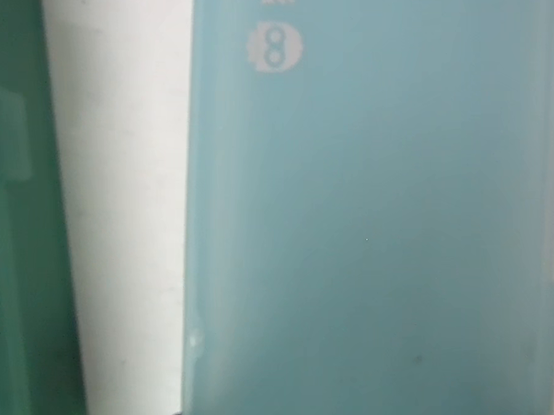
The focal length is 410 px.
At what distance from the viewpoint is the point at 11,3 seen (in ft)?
0.344

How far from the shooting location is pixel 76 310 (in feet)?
0.363

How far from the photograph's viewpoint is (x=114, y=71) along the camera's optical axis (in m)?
0.107

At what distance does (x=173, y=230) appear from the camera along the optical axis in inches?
4.13

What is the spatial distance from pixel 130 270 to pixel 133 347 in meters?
0.017

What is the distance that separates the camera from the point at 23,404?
0.094 m

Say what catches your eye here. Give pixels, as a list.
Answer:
- light blue pencil case (366, 155)

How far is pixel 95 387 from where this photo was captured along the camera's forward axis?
11.0cm

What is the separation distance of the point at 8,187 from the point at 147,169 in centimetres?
2.7

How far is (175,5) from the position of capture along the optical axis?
103mm

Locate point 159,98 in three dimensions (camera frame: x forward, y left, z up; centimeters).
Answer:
(10.5, 2.7, 2.5)

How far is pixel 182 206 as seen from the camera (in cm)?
10.4

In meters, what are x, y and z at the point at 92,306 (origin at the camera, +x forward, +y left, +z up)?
(0.110, 0.044, -0.022)
